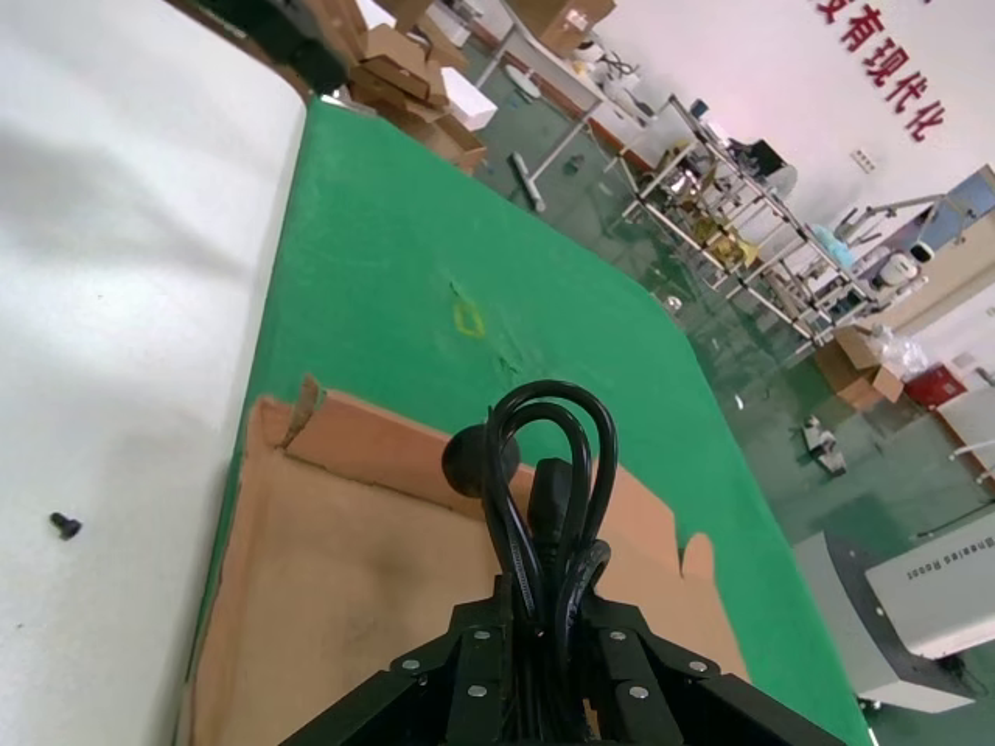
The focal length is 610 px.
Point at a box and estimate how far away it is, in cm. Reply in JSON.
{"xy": [862, 381], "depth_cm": 481.4}
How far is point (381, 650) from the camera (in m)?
0.30
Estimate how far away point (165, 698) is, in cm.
23.7
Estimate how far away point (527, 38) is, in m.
2.55
